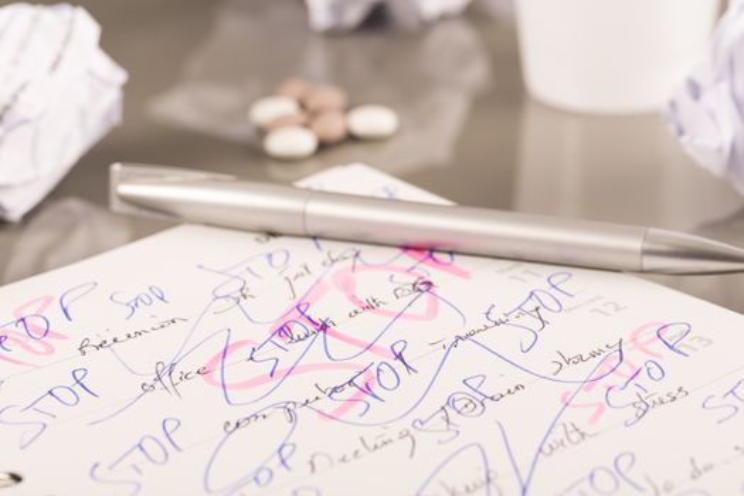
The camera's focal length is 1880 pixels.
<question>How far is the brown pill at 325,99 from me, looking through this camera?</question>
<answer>around 49.0 centimetres</answer>
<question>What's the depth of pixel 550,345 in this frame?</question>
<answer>around 38.1 centimetres</answer>
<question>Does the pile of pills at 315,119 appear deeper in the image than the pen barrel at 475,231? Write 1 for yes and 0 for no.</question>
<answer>1</answer>
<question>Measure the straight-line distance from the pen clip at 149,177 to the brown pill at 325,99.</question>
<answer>around 7.1 centimetres</answer>
